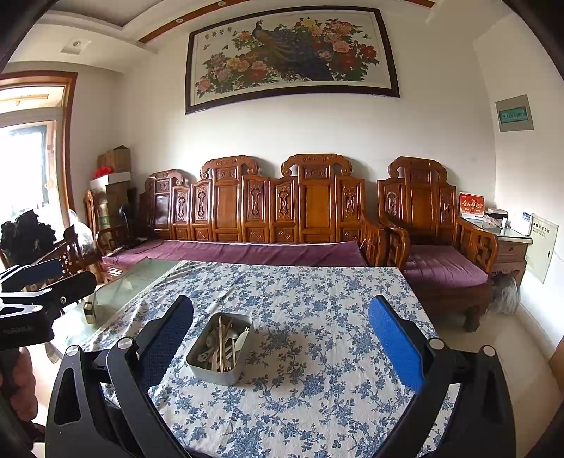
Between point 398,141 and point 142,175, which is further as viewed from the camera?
point 142,175

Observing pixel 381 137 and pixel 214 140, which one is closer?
pixel 381 137

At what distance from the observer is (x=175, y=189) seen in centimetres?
176.9

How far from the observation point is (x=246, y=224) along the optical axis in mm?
1645

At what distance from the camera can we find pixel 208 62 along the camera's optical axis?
1.382m

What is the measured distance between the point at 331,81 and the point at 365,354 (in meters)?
1.694

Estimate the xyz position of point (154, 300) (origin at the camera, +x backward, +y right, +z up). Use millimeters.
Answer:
(-704, -479, -239)

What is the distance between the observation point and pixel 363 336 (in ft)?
1.689

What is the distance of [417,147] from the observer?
1311 millimetres

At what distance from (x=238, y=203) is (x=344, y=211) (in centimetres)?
80.1

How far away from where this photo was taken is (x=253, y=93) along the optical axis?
1431mm

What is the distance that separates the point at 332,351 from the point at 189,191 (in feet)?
5.615

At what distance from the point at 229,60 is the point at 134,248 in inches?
72.00

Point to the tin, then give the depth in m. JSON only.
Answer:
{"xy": [215, 370], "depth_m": 0.407}

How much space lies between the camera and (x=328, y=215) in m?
1.512

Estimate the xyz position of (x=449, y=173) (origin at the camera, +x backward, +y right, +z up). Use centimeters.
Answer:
(-129.1, 134.5, 51.5)

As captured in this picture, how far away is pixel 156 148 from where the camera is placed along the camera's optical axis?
1745mm

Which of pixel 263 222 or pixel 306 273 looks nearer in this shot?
pixel 306 273
